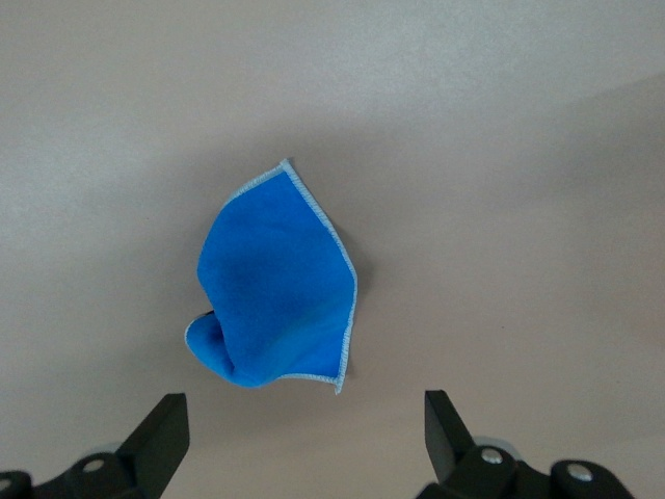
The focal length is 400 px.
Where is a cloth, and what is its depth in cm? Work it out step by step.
Pixel: (277, 278)
Edges: (261, 385), (292, 167)
Size in pixels = sqrt((292 - 261)**2 + (385 - 167)**2) = 220 px
True size ~ 17.0 cm
Distance = focal length * true size / size in pixels = 400 * 17.0 / 220 = 30.9 cm
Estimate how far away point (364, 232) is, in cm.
33.6
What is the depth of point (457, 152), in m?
0.31
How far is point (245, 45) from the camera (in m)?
0.29
